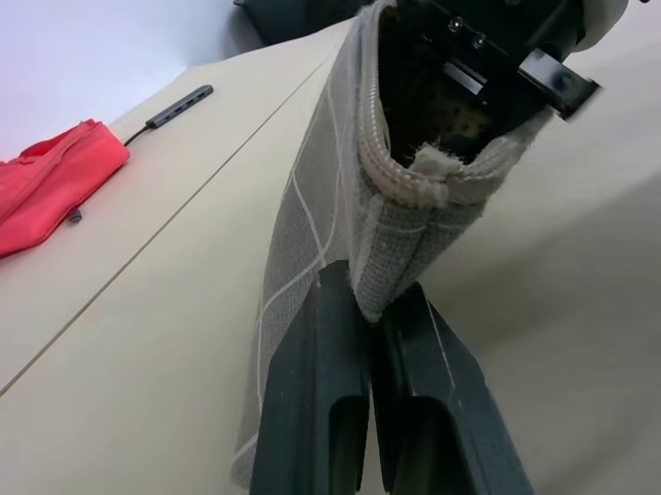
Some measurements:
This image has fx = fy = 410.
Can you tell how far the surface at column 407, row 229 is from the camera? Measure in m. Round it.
The camera is 0.06 m from the surface at column 407, row 229.

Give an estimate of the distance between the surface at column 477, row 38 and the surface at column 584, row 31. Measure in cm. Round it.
Roughly 4 cm in a straight line.

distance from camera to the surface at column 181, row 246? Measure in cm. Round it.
I'd say 27 cm.

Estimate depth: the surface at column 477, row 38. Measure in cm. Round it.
10 cm, roughly.

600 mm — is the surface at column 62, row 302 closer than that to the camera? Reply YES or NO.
YES.

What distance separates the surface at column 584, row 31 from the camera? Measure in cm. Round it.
I'd say 12 cm.

